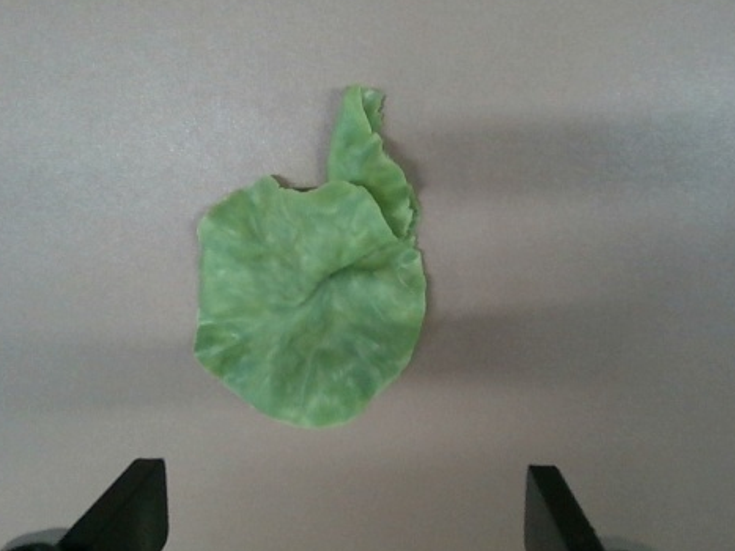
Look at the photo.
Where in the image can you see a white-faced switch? I can't see the white-faced switch here.
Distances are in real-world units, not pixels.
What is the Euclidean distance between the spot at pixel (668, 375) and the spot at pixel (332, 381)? 157 millimetres.
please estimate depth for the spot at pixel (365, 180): 255 millimetres.
